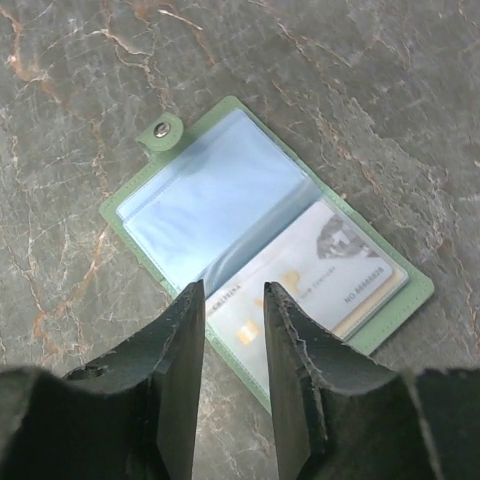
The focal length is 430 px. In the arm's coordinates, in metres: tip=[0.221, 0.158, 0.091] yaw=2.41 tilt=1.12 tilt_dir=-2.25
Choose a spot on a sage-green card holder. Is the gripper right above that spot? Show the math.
Sage-green card holder: at (223, 189)
Spot straight below the gripper: (249, 307)
Offset right in the picture ≈ -0.014 m
Offset up in the picture ≈ 0.063 m
Picture right, in the arm's axes = (cos(yaw), sin(yaw)) = (cos(2.41), sin(2.41)) = (-0.744, 0.668)
Picture up, in the arm's axes = (-sin(yaw), cos(yaw)) = (-0.668, -0.744)
Move = offset right · picture right + offset up · picture up = -0.014 · (-0.744, 0.668) + 0.063 · (-0.668, -0.744) = (-0.032, -0.056) m
Goal = tip + move = (0.221, 0.158) + (-0.032, -0.056) = (0.189, 0.102) m
Distance to move = √((-0.032)² + (-0.056)²) = 0.064 m
Lined up (within 0.02 m)? 0.064 ≥ 0.02, so no
